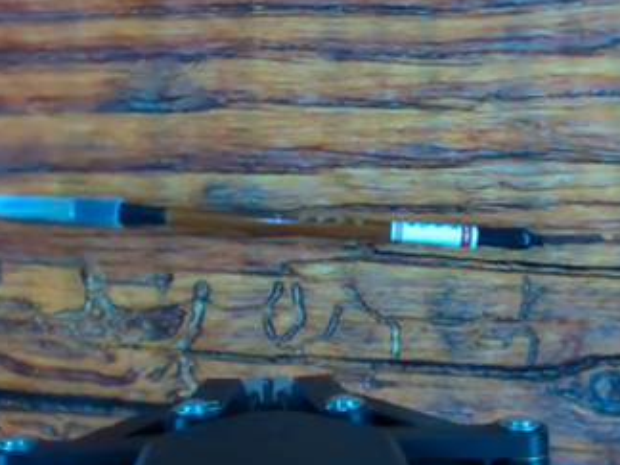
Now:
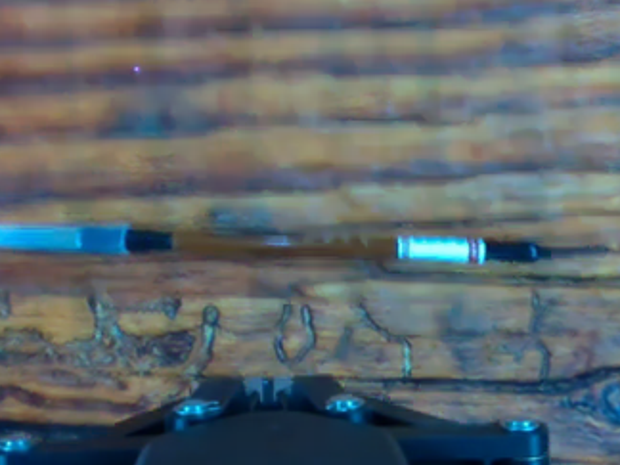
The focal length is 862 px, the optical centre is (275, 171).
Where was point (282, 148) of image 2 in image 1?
[279, 127]
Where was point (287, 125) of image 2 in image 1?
[285, 105]
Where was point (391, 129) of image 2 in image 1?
[388, 112]
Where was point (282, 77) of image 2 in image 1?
[281, 57]
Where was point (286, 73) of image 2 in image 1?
[285, 53]
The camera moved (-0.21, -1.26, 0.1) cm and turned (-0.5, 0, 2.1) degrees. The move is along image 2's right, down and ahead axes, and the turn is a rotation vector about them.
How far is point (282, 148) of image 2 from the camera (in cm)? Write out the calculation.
Match in image 1: (279, 127)
Lens distortion: small
With the camera's turn undone = (279, 127) rotated by (0.5, 0, -2.1) degrees = (277, 119)
Disparity in y = 119 - 148 = -29 px
Pixels from centre = 119 - 171 = -52 px
Depth = (focal length * move down - pixels from centre * move ahead) / disparity = (862 * (-1.26) - (-52) * 0.1) / (-29) = (-1086.12 - (-5.2)) / (-29) = -1080.92 / (-29) = 37.3 cm
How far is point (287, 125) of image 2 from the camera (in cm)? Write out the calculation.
Match in image 1: (285, 105)
Lens distortion: small
With the camera's turn undone = (285, 105) rotated by (0.5, 0, -2.1) degrees = (282, 97)
Disparity in y = 97 - 125 = -28 px
Pixels from centre = 97 - 171 = -74 px
Depth = (focal length * move down - pixels from centre * move ahead) / disparity = (862 * (-1.26) - (-74) * 0.1) / (-28) = (-1086.12 - (-7.4)) / (-28) = -1078.72 / (-28) = 38.5 cm
